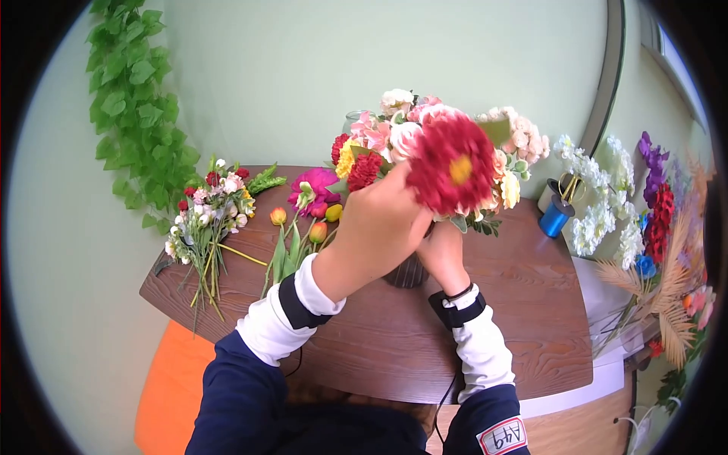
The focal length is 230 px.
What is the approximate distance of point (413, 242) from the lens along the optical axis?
0.20 metres

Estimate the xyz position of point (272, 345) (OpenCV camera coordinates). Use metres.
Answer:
(-0.103, 0.124, 0.220)

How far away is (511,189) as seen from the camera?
21.5 cm

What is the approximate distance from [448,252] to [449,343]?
0.18 m

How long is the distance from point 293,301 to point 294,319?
1.8 centimetres

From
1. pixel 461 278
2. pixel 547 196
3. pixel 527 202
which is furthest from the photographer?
pixel 527 202

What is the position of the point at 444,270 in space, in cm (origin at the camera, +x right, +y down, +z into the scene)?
(10.8, 5.1, 30.7)

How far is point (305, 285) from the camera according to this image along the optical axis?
21.0 cm

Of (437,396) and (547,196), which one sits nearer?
(437,396)

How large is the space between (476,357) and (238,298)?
462 millimetres

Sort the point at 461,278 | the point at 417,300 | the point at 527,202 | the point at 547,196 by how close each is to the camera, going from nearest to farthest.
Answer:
the point at 461,278 → the point at 417,300 → the point at 547,196 → the point at 527,202

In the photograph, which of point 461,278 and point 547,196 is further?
point 547,196

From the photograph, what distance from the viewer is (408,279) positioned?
0.42 metres

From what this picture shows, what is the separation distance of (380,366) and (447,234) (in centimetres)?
24.6

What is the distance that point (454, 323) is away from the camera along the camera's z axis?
0.30m

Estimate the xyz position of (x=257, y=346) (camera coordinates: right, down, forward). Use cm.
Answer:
(-12.2, 12.7, 21.9)

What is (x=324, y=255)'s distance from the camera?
0.712ft

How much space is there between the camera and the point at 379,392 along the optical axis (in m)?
0.33

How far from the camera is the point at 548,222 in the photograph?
20.83 inches

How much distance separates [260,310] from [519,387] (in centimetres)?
44.9

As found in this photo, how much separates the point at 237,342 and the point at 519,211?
78.8 centimetres

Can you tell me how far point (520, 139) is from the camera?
376 mm
